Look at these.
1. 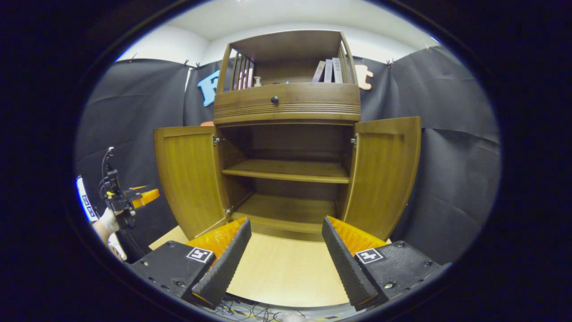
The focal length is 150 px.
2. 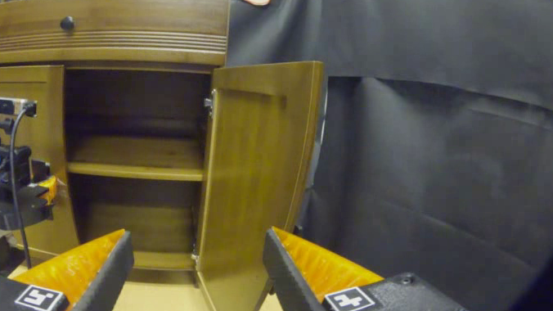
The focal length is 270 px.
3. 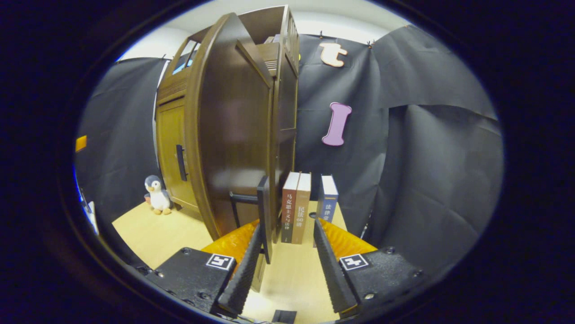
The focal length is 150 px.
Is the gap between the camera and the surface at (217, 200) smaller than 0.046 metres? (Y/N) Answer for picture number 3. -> N
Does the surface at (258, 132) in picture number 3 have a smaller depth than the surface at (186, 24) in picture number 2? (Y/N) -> Y
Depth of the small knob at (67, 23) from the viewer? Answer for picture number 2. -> 0.274 metres
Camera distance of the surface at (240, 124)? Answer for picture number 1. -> 0.496 metres
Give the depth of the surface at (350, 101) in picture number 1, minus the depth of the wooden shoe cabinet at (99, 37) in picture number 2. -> 0.078 metres
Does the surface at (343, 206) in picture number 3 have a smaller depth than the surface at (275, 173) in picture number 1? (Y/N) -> N
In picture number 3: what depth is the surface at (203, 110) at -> 0.078 metres
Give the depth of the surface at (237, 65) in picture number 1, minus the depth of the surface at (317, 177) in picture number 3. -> -0.346 metres
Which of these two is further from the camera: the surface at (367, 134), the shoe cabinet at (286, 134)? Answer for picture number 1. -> the shoe cabinet at (286, 134)
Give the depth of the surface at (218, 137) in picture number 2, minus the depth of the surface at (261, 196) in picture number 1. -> -0.472 metres
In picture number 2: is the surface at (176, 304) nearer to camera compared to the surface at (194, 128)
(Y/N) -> Y
